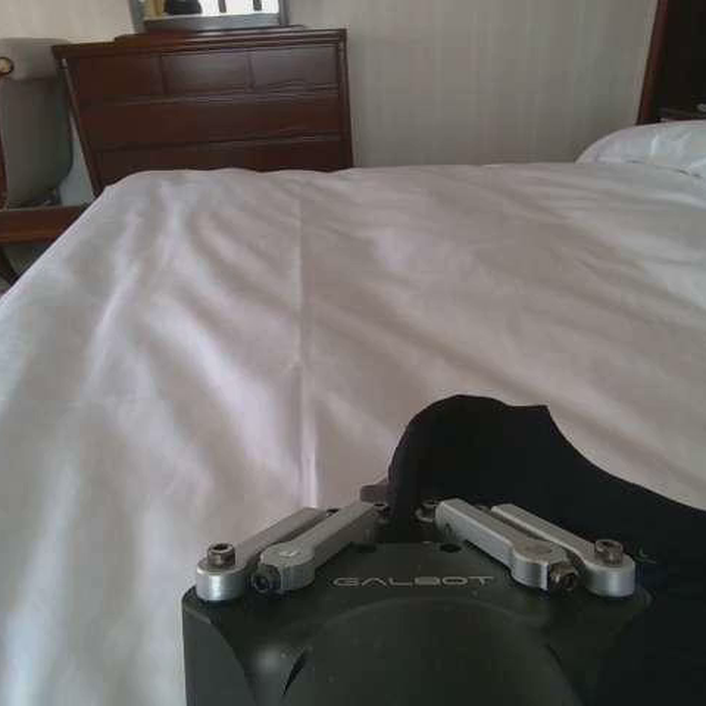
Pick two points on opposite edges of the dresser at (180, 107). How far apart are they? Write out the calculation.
Real size ≈ 112.6 cm
Edge pixels: (73, 118), (347, 91)
Size in the image = √((347 - 73)² + (118 - 91)²) = 275 px
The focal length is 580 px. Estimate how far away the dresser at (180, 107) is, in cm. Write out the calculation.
Depth = focal length × real size / size in the image = 580 × 112.6 / 275 = 237.5 cm
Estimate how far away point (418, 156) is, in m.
3.014
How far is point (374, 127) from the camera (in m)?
2.925
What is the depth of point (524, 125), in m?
2.995
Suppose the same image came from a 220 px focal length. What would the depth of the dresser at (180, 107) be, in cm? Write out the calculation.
Depth = focal length × real size / size in the image = 220 × 112.6 / 275 = 90.1 cm
